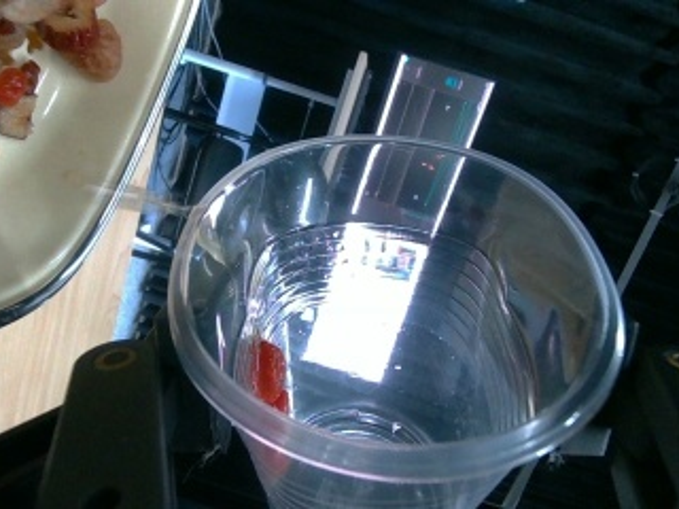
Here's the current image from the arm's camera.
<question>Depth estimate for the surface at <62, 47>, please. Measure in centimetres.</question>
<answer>11 centimetres</answer>
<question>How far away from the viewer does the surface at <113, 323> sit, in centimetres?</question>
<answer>48 centimetres</answer>
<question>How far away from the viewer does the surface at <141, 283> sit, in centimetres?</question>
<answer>204 centimetres</answer>
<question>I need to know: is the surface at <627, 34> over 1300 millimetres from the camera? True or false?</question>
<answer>True</answer>
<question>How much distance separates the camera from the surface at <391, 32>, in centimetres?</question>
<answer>189 centimetres</answer>
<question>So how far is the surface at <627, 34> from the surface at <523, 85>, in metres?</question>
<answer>0.42 metres</answer>
